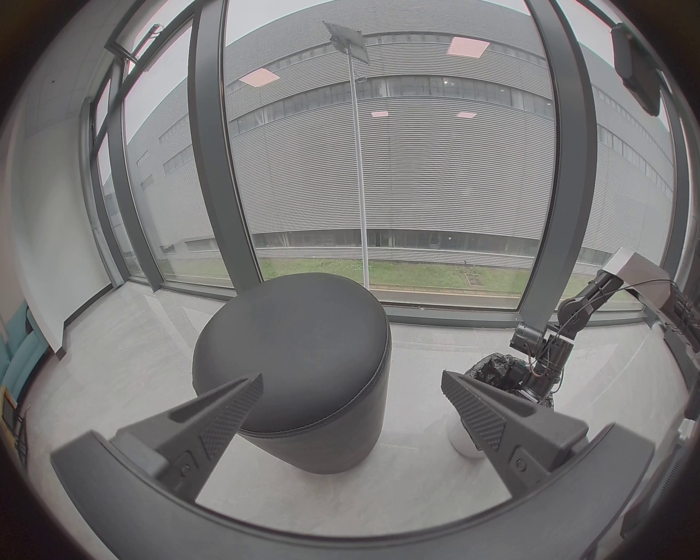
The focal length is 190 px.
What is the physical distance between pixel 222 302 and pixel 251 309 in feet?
3.434

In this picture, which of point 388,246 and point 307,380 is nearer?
point 307,380

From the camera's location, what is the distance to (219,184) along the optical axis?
2.154 feet

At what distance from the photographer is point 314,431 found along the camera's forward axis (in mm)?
157

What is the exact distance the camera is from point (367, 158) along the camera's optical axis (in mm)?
600

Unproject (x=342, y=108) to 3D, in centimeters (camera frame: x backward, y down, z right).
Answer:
(-51.3, -60.8, -2.6)

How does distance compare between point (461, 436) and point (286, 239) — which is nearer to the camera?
point (461, 436)

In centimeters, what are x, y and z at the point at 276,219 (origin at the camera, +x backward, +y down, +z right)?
(-80.9, -28.7, -33.7)

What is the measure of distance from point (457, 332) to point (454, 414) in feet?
1.205

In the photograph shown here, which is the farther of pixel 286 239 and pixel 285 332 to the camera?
pixel 286 239

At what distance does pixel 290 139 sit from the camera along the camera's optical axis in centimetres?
60.6

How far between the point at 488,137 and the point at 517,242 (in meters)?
0.422

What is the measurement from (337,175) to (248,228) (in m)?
0.526

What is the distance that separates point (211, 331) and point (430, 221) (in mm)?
740

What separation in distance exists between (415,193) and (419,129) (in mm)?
230

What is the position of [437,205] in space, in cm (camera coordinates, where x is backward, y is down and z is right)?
(-63.0, -28.3, 32.1)

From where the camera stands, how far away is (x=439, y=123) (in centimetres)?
47.6

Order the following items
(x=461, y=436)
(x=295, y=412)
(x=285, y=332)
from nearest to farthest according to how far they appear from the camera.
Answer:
1. (x=295, y=412)
2. (x=285, y=332)
3. (x=461, y=436)

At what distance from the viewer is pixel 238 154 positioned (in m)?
0.670

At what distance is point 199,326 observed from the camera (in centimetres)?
91.1

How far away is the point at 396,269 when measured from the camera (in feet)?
2.680

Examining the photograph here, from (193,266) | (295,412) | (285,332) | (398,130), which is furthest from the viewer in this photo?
(193,266)

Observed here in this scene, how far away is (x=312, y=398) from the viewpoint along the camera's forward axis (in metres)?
0.173
